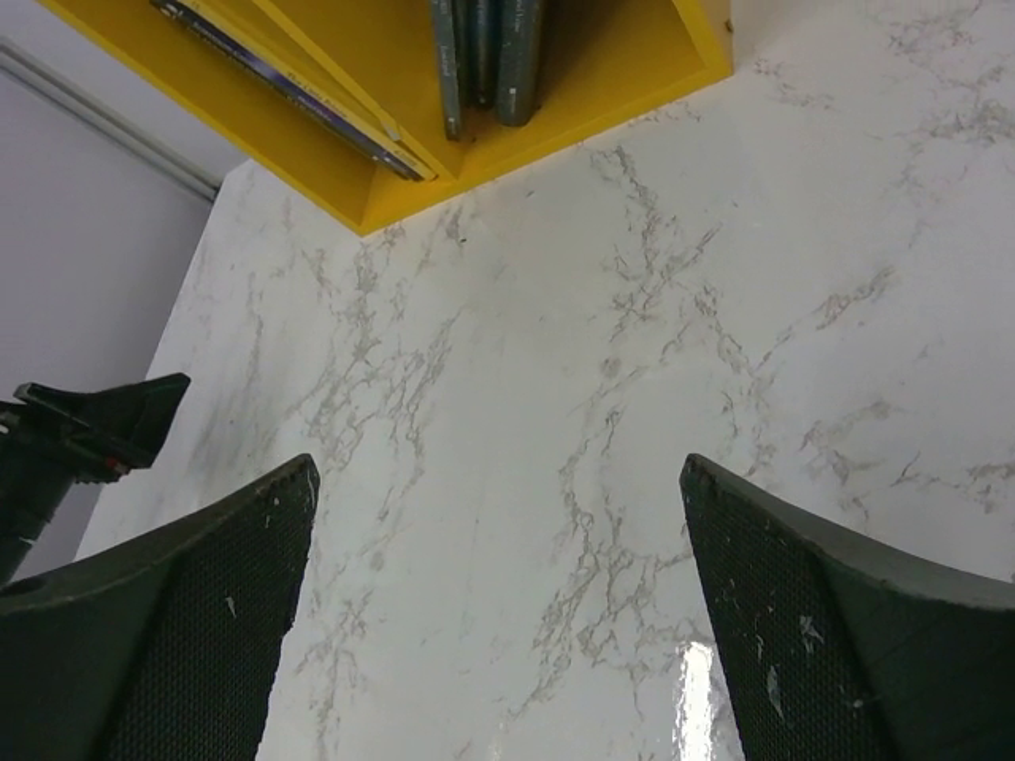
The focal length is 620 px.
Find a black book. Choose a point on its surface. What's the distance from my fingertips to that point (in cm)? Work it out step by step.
Where the fingertips would meet: pixel (496, 468), depth ≈ 14.9 cm
Black book: pixel (519, 87), depth ≈ 43.2 cm
Ahead = object depth − fingertip depth = 43.2 − 14.9 = 28.3 cm
Right of the fingertips ≈ 1.2 cm
Down from the fingertips ≈ -22.7 cm
Distance = √(ahead² + right² + down²) = √(28.3² + 1.2² + (-22.7)²) = 36.3 cm
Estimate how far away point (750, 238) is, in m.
0.323
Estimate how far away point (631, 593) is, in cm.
28.7
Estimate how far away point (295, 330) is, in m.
0.583
